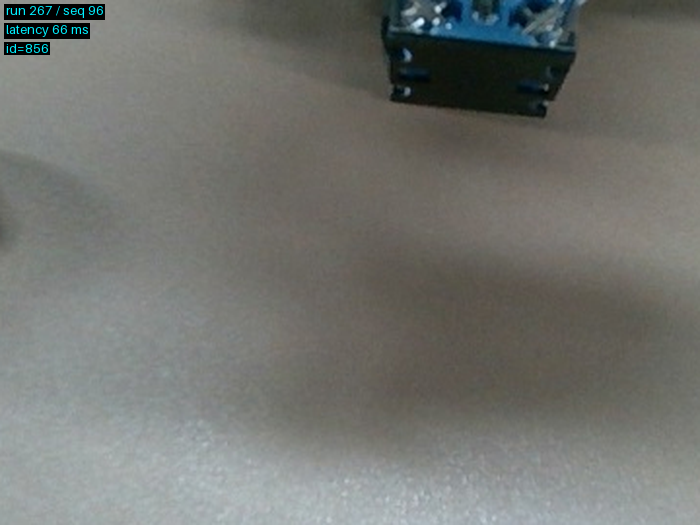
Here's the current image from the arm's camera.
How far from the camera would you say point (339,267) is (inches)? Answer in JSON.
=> {"answer_in": 5.6}
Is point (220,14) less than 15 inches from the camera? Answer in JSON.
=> {"answer": true}
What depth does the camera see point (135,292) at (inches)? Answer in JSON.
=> {"answer_in": 5.7}
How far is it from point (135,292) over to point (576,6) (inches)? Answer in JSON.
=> {"answer_in": 3.8}
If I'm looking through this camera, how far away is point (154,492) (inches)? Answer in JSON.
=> {"answer_in": 5.4}
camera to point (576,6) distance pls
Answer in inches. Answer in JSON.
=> {"answer_in": 5.1}
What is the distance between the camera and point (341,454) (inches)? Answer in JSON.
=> {"answer_in": 5.3}
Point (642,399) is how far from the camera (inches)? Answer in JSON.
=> {"answer_in": 5.3}
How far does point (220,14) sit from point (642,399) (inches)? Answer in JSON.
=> {"answer_in": 4.5}
